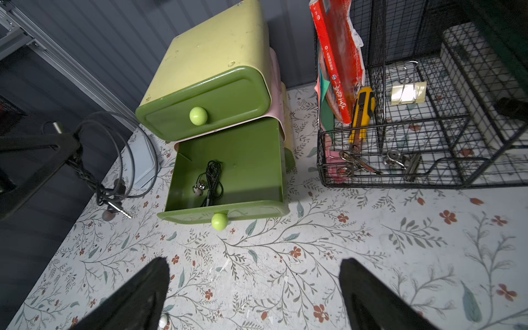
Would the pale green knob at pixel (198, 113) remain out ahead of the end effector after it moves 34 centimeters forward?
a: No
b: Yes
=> a
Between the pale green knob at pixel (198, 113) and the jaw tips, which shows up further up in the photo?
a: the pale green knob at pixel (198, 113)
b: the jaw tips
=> a
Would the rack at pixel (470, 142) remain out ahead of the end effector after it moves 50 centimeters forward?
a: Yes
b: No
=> b
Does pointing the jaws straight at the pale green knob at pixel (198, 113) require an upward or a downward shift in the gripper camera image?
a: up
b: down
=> a
